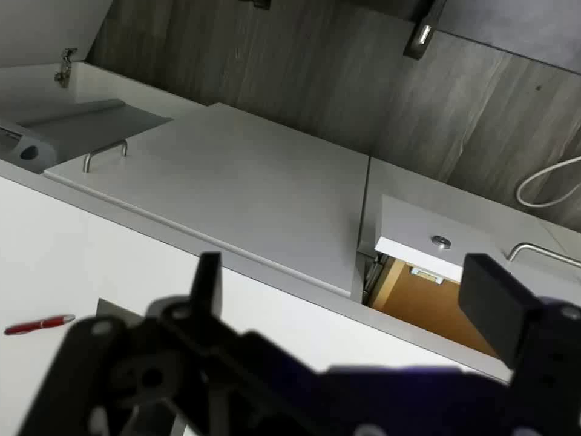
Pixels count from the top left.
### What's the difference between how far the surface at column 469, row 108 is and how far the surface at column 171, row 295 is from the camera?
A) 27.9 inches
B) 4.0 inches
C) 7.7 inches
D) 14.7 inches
A

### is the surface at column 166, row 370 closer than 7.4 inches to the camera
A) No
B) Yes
B

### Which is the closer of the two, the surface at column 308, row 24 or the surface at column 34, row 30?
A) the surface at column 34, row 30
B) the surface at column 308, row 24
A

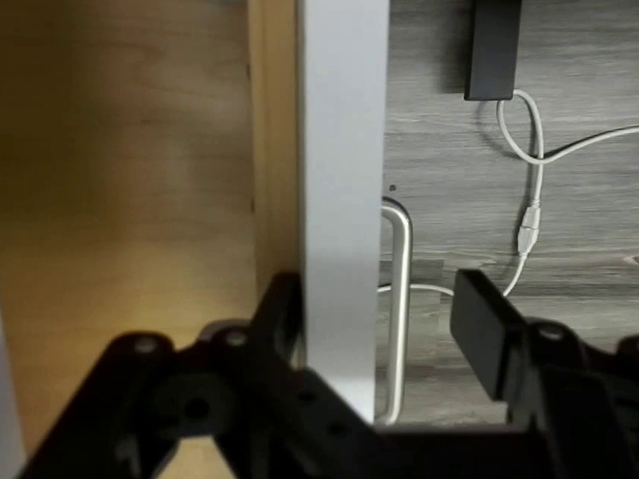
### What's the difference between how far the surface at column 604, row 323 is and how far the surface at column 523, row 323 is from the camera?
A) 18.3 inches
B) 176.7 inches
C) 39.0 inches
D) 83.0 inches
C

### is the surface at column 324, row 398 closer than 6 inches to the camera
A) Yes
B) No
A

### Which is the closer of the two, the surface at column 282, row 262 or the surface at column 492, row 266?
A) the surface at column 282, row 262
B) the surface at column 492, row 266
A

